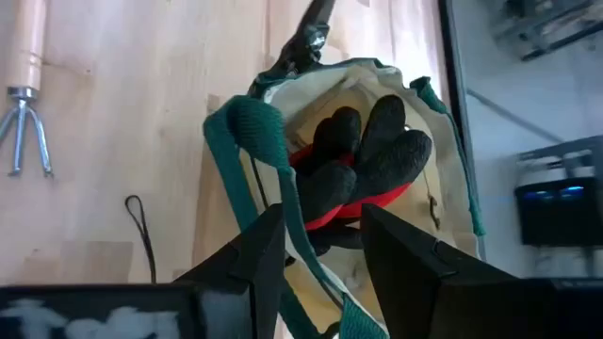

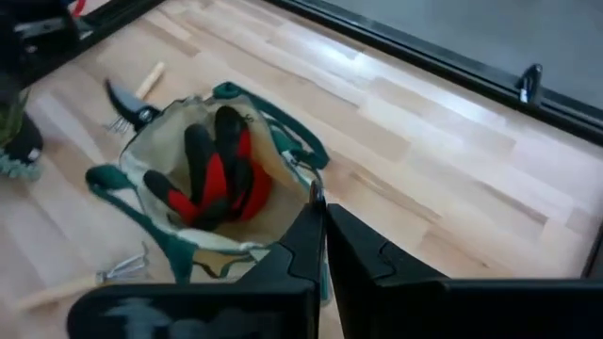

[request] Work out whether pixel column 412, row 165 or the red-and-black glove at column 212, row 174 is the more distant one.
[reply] pixel column 412, row 165
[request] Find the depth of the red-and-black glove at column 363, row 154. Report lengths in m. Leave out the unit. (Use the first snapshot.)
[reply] 0.18
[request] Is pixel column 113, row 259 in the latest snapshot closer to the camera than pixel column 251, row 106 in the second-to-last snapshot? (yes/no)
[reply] No
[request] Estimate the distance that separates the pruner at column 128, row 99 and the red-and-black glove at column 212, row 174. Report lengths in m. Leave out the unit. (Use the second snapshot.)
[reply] 0.11
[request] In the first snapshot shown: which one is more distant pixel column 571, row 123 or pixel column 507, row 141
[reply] pixel column 571, row 123
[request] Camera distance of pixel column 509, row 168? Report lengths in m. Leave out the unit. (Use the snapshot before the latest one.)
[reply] 2.44
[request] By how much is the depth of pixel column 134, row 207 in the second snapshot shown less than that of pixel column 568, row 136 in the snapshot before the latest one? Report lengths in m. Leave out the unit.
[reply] 3.01
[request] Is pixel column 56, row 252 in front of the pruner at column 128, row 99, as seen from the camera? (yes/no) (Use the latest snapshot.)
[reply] No
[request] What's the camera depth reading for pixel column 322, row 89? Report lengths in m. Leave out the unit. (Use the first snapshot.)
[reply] 0.20
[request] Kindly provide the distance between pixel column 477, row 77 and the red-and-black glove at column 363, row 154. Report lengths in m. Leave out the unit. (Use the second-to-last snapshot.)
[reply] 2.80
